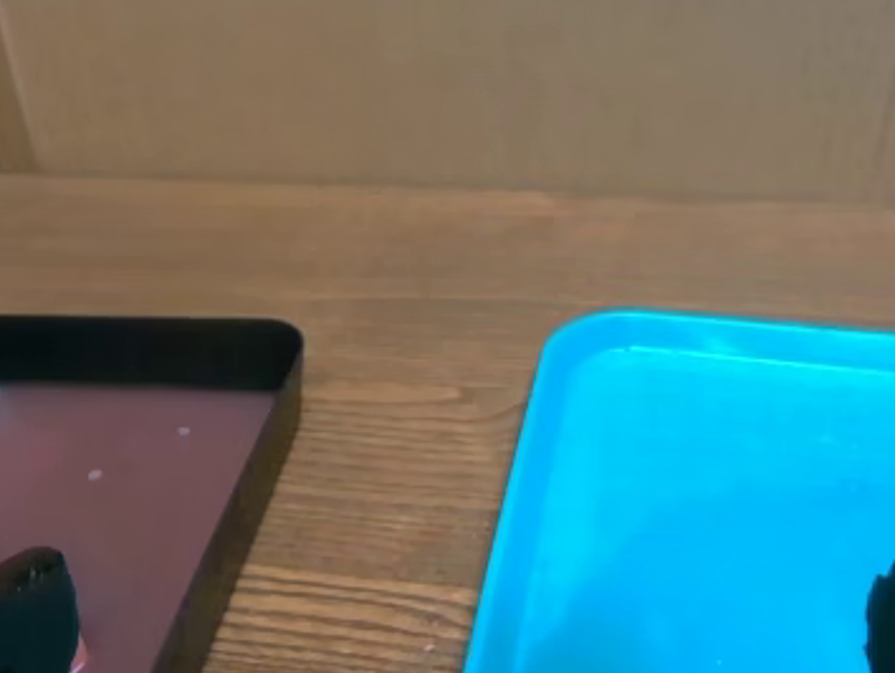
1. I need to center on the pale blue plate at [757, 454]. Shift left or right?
right
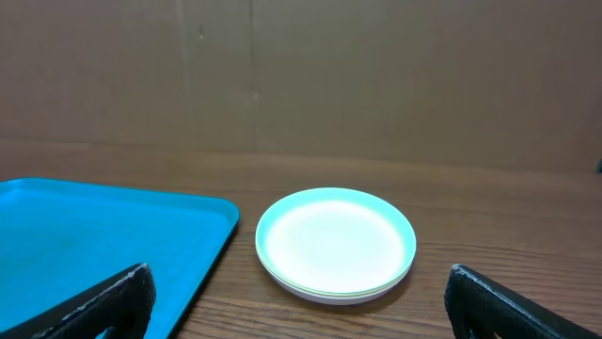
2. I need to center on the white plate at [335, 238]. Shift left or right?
right
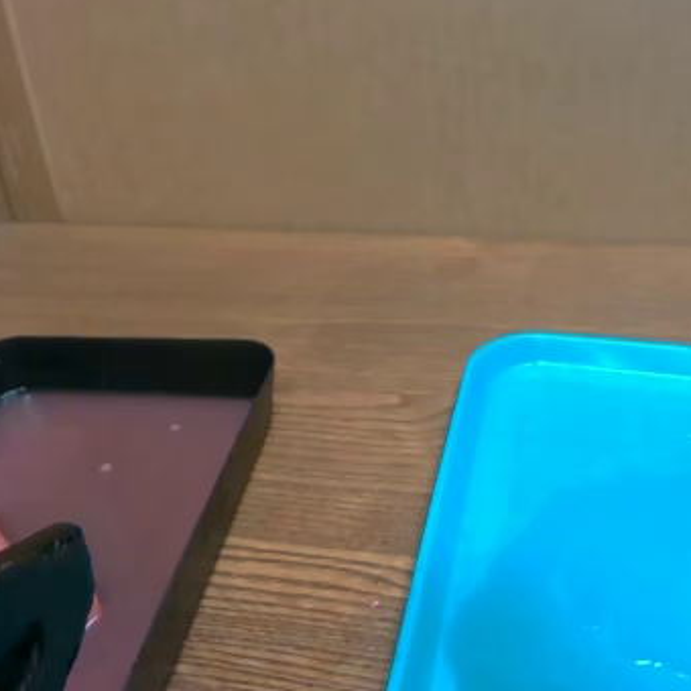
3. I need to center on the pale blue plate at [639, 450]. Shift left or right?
right
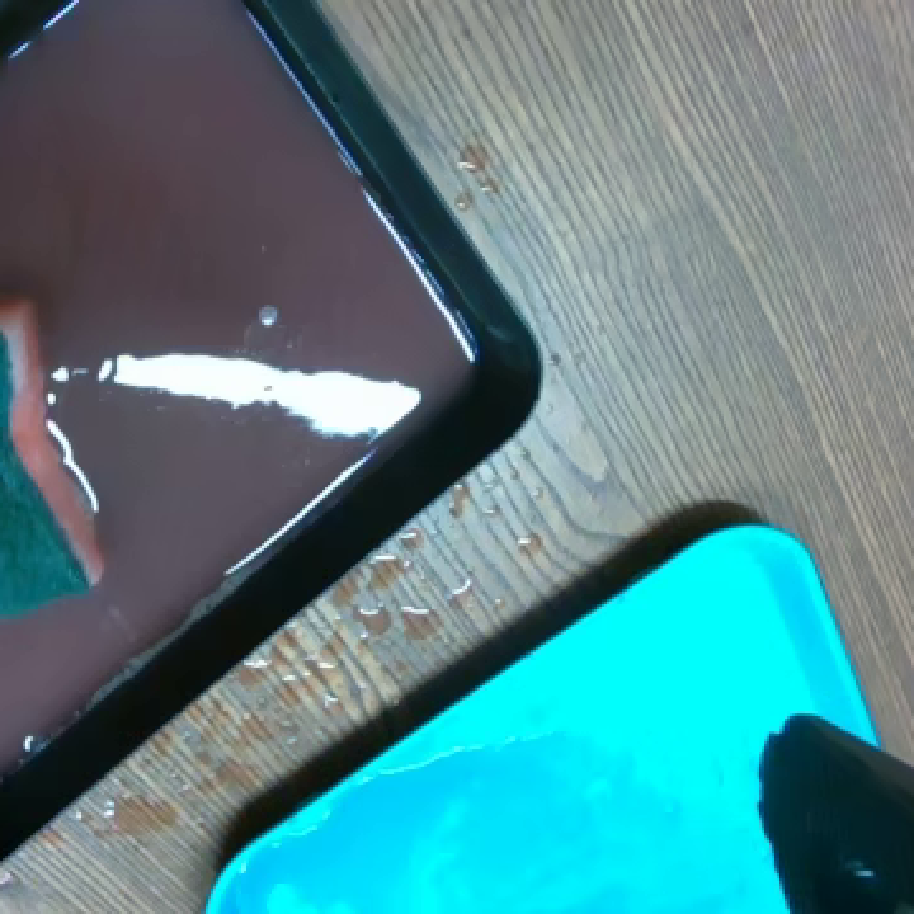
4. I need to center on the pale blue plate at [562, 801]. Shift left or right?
right
